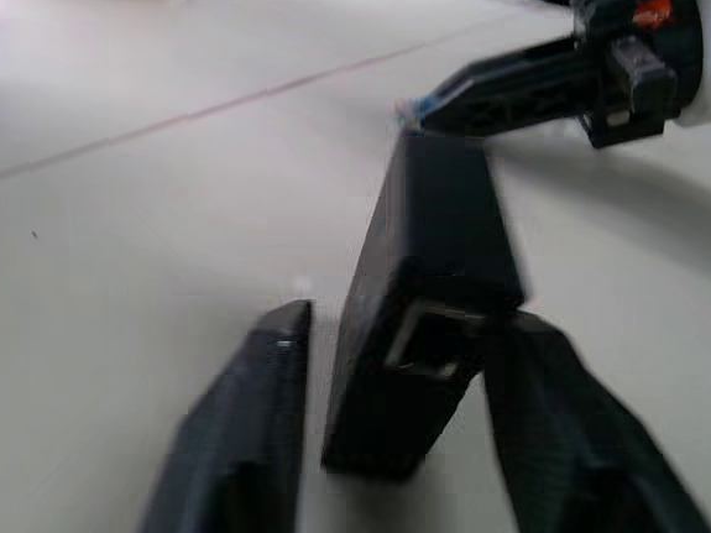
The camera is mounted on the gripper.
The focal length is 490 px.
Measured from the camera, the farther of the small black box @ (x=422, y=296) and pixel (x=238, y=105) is pixel (x=238, y=105).
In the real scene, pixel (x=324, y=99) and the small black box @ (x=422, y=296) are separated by 19.7 centimeters, point to point.
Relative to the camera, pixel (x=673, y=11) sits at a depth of 17.3 centimeters.
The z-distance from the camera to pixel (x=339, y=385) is 9.9 centimeters.
